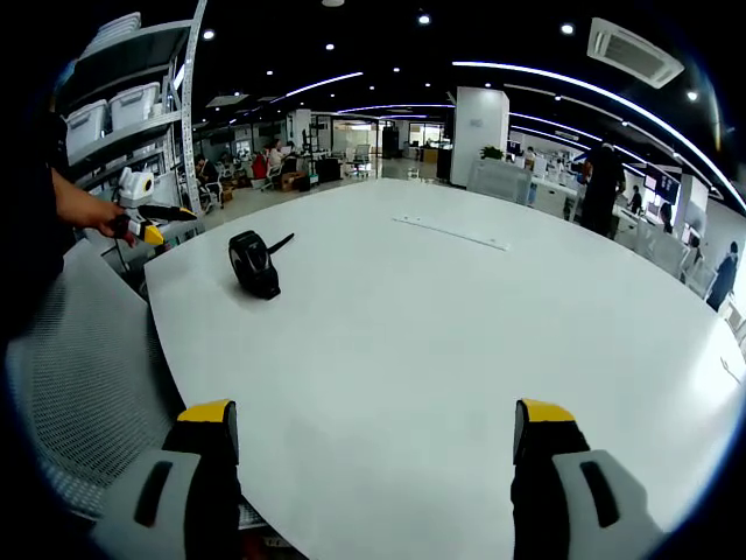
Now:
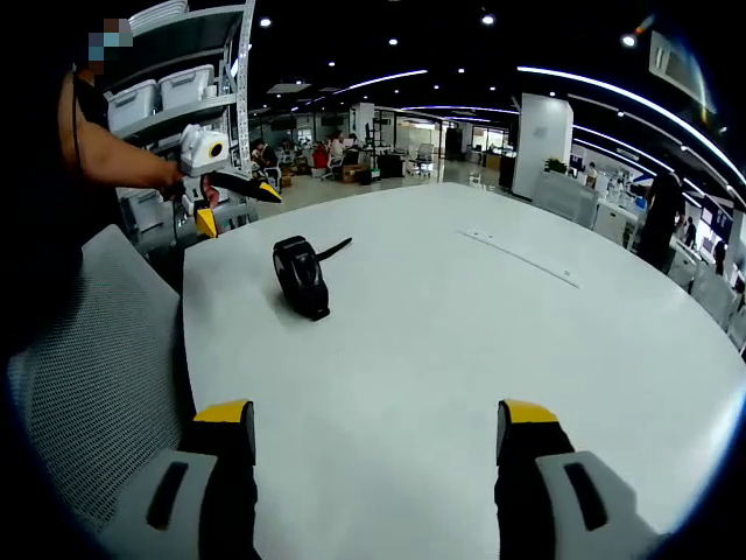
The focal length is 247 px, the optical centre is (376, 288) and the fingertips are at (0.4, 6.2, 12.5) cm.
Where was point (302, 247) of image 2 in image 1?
[253, 238]
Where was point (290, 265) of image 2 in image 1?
[245, 254]
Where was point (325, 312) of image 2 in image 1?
[277, 290]
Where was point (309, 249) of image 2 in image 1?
[259, 240]
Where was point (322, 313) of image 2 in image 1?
[274, 292]
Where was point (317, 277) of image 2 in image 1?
[267, 262]
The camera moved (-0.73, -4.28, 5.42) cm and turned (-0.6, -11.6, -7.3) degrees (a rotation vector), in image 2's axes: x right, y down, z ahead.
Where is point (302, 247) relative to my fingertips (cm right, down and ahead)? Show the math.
Same point in image 1: (253, 238)
Lens distortion: too large to triangulate
Estimated depth: about 28.8 cm
Right of the camera: about -9.1 cm
Down from the camera: about -5.0 cm
From the fingertips = (right, down, depth) - fingertips = (-9.1, -5.0, 28.8) - (0.4, 6.2, 12.5) = (-9.5, -11.2, 16.3) cm
If I closed now, would that point be between the fingertips? no
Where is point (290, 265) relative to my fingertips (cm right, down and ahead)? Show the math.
Same point in image 1: (245, 254)
Lens distortion: too large to triangulate
Estimated depth: about 27.9 cm
Right of the camera: about -10.2 cm
Down from the camera: about -2.8 cm
From the fingertips = (right, down, depth) - fingertips = (-10.2, -2.8, 27.9) - (0.4, 6.2, 12.5) = (-10.6, -9.0, 15.4) cm
If I closed now, would that point be between the fingertips? no
